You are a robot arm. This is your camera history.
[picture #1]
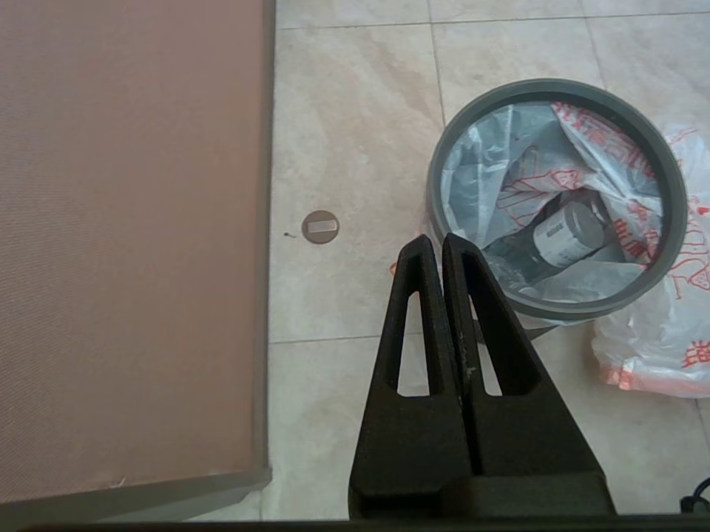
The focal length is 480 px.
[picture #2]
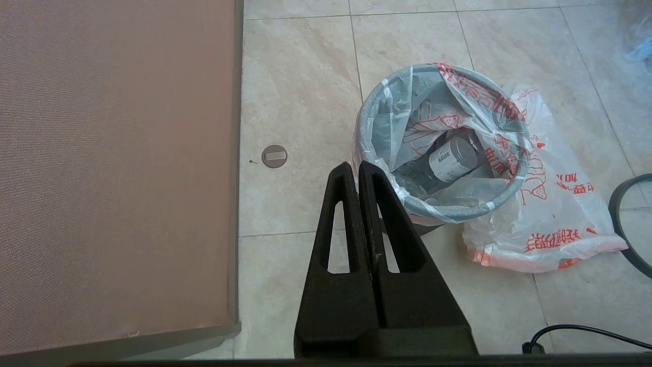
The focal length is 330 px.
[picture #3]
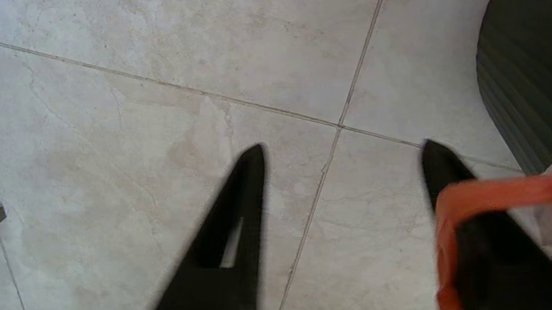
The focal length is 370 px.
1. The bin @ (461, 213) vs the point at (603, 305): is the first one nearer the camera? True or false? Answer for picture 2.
True.
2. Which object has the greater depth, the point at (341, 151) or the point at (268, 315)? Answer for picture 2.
Probably the point at (341, 151).
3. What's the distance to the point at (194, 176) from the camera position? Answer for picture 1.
I'd estimate 55.7 cm.
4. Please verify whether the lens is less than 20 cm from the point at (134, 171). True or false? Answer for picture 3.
False.
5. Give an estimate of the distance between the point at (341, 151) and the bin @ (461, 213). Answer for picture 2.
That's roughly 39.3 cm.
